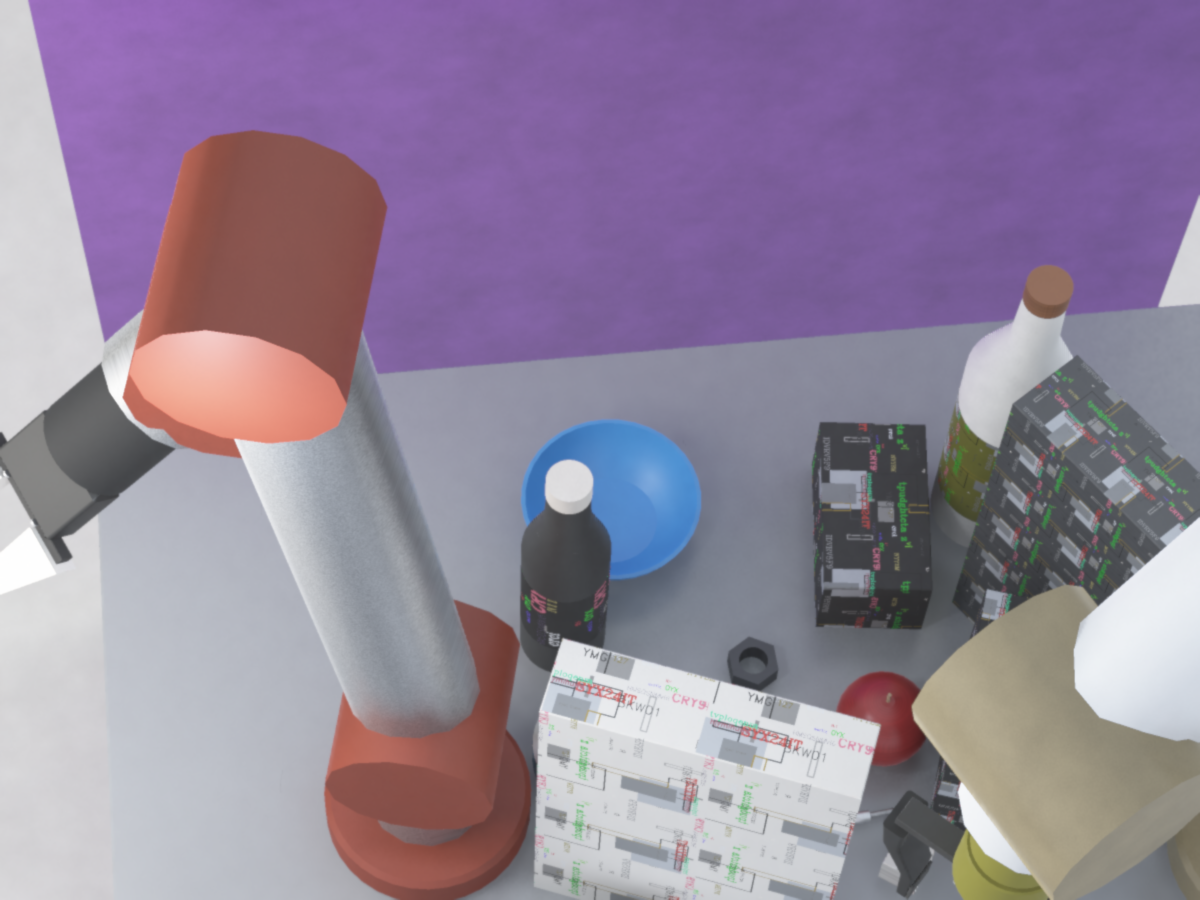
In the real world, how wide is the box at (871, 526)?
Something like 0.08 m.
how far the box at (871, 526) from the nut at (759, 653)
Roughly 0.12 m in a straight line.
How far back from the lens is the nut?
Its depth is about 2.11 m.
